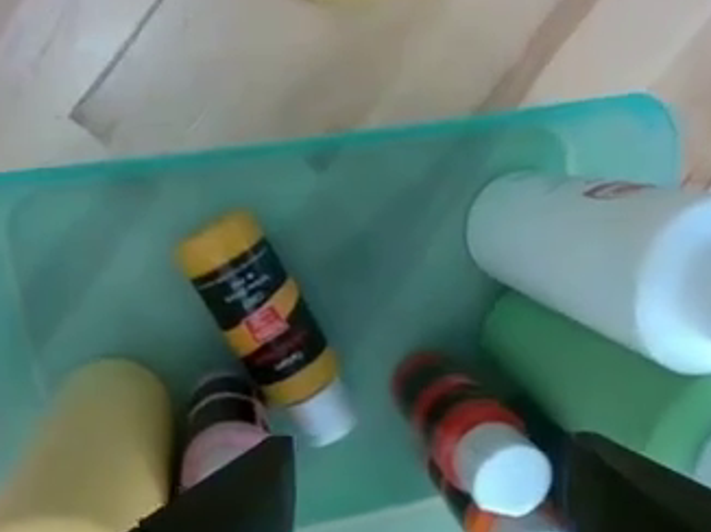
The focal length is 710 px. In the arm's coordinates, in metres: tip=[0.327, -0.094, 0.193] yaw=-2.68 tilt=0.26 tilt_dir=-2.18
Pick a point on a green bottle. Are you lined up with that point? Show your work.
Green bottle: pixel (670, 408)
Where the gripper would land: (305, 292)
Gap right in the image: about 0.088 m
Gap up in the image: about -0.018 m
Image right, in the arm's axes = (cos(yaw), sin(yaw)) = (cos(-2.68), sin(-2.68)) = (-0.895, -0.445)
Image up, in the arm's axes = (-sin(yaw), cos(yaw)) = (0.445, -0.895)
Move = gap right * image right + gap up * image up = 0.088 * (-0.895, -0.445) + (-0.018) * (0.445, -0.895) = (-0.087, -0.023) m
Target = tip + move = (0.327, -0.094) + (-0.087, -0.023) = (0.240, -0.117) m
Distance to move = sqrt((-0.087)^2 + (-0.023)^2) = 0.090 m
Lined up (within 0.02 m)? 0.090 >= 0.02, so no
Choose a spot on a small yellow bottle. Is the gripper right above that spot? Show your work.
Small yellow bottle: pixel (267, 321)
Where the gripper would land: (305, 292)
Gap right in the image: about -0.016 m
Gap up in the image: about -0.008 m
Image right, in the arm's axes = (cos(yaw), sin(yaw)) = (cos(-2.68), sin(-2.68)) = (-0.895, -0.445)
Image up, in the arm's axes = (-sin(yaw), cos(yaw)) = (0.445, -0.895)
Move = gap right * image right + gap up * image up = -0.016 * (-0.895, -0.445) + (-0.008) * (0.445, -0.895) = (0.011, 0.014) m
Target = tip + move = (0.327, -0.094) + (0.011, 0.014) = (0.338, -0.080) m
Distance to move = sqrt(0.011^2 + 0.014^2) = 0.018 m
Lined up (within 0.02 m)? 0.018 < 0.02, so yes
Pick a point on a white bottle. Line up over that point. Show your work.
White bottle: pixel (644, 269)
Where the gripper would land: (305, 292)
Gap right in the image: about 0.072 m
Gap up in the image: about 0.023 m
Image right, in the arm's axes = (cos(yaw), sin(yaw)) = (cos(-2.68), sin(-2.68)) = (-0.895, -0.445)
Image up, in the arm's axes = (-sin(yaw), cos(yaw)) = (0.445, -0.895)
Move = gap right * image right + gap up * image up = 0.072 * (-0.895, -0.445) + 0.023 * (0.445, -0.895) = (-0.054, -0.053) m
Target = tip + move = (0.327, -0.094) + (-0.054, -0.053) = (0.273, -0.147) m
Distance to move = sqrt((-0.054)^2 + (-0.053)^2) = 0.076 m
Already lined up (within 0.02 m)? 0.076 >= 0.02, so no
